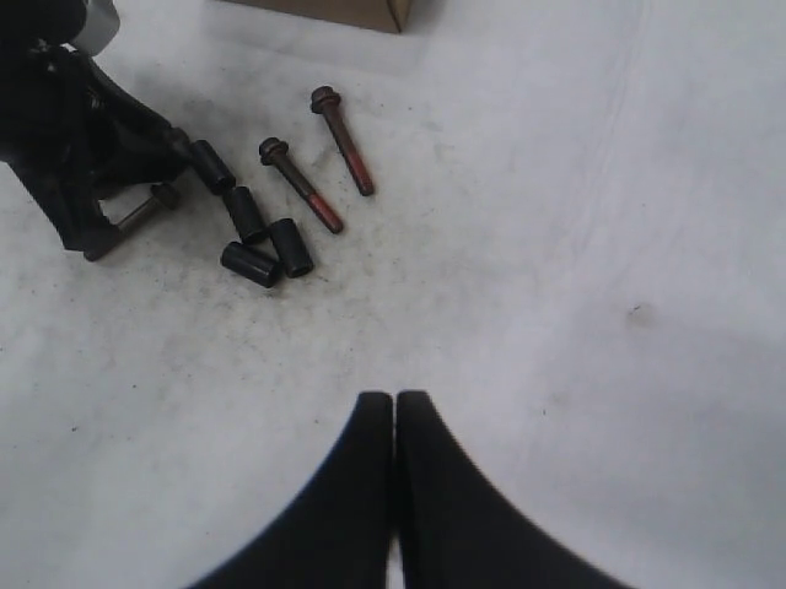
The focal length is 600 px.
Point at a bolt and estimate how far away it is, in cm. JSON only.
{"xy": [274, 150], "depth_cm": 37.9}
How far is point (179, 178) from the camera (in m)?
0.405
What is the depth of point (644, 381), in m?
0.325
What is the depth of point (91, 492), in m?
0.377
